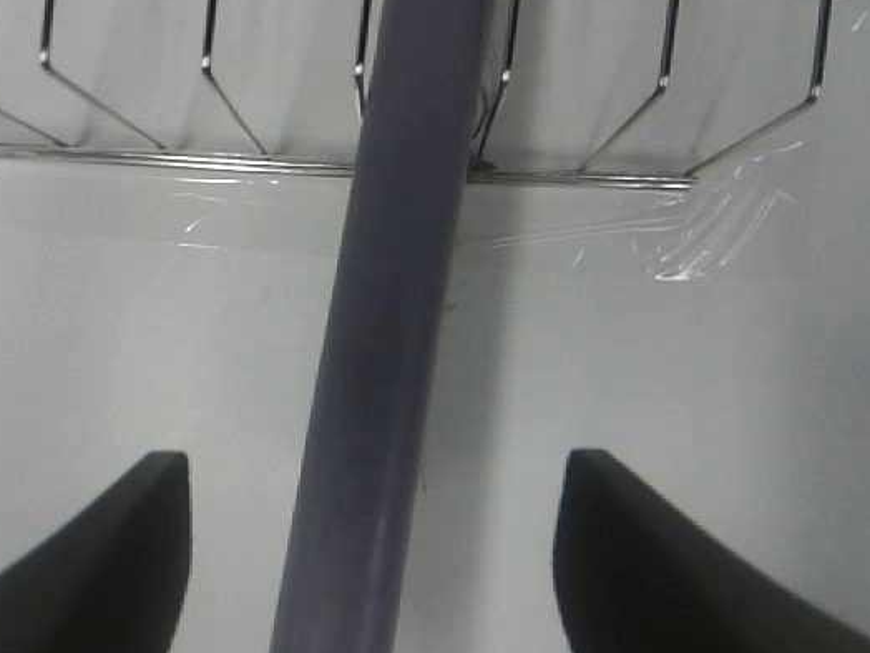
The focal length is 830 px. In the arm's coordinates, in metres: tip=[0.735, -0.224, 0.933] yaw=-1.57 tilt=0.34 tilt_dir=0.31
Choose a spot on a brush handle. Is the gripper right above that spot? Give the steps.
Brush handle: pixel (382, 344)
Spot straight below the gripper: (403, 410)
Gap right in the image ≈ -0.006 m
Gap up in the image ≈ 0.017 m
Image right, in the arm's axes = (cos(yaw), sin(yaw)) = (cos(-1.57), sin(-1.57)) = (0.001, -1.000)
Image up, in the arm's axes = (-sin(yaw), cos(yaw)) = (1.000, 0.001)
Move = gap right × image right + gap up × image up = -0.006 × (0.001, -1.000) + 0.017 × (1.000, 0.001) = (0.017, 0.006) m
Target = tip + move = (0.735, -0.224) + (0.017, 0.006) = (0.752, -0.218) m
Length of the move = √(0.017² + 0.006²) = 0.018 m
Lined up (within 0.02 m)? 0.018 < 0.02, so yes
